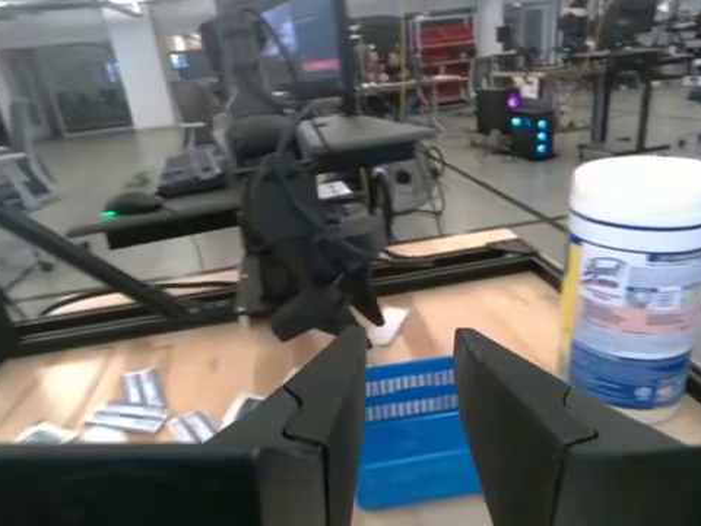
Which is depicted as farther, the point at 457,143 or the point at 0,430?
the point at 457,143

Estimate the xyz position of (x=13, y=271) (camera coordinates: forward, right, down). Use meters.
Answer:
(3.157, -2.216, 0.053)

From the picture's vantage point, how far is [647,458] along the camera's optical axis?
0.043 metres

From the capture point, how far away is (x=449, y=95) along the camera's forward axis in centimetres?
506.8

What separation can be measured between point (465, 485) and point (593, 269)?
0.643ft

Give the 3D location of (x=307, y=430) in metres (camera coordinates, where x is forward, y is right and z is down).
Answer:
(0.061, -0.006, 0.022)

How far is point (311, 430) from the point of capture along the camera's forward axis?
0.201 feet

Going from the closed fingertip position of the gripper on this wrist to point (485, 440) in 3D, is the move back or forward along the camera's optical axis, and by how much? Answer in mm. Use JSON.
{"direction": "back", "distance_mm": 25}

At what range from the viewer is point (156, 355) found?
1.947 feet

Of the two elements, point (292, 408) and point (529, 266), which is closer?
point (292, 408)

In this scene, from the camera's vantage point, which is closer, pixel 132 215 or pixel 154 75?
pixel 132 215

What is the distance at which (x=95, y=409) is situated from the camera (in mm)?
505

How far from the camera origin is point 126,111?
4338 mm

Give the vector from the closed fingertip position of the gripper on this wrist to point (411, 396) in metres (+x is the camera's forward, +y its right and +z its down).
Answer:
(0.323, 0.042, 0.104)

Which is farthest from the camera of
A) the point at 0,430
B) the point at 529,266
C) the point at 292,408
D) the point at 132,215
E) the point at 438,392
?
the point at 132,215

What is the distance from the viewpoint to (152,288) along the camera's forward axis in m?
0.633

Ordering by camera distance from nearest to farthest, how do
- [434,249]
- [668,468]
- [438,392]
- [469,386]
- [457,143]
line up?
1. [668,468]
2. [469,386]
3. [438,392]
4. [434,249]
5. [457,143]

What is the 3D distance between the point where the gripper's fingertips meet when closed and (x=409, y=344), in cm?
45.9

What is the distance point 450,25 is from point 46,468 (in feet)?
18.063

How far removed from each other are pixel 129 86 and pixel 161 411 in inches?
176.53

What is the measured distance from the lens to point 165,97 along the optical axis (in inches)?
171.05

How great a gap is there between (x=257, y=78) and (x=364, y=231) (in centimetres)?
20.0

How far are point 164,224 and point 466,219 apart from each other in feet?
9.076

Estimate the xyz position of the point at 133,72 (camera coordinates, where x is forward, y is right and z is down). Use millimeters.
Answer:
(4212, -1912, -1686)

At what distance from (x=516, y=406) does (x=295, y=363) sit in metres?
0.495

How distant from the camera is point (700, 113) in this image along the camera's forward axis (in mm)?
4941

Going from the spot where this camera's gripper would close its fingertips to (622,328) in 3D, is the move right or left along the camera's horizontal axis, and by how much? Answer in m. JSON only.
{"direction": "right", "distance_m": 0.204}
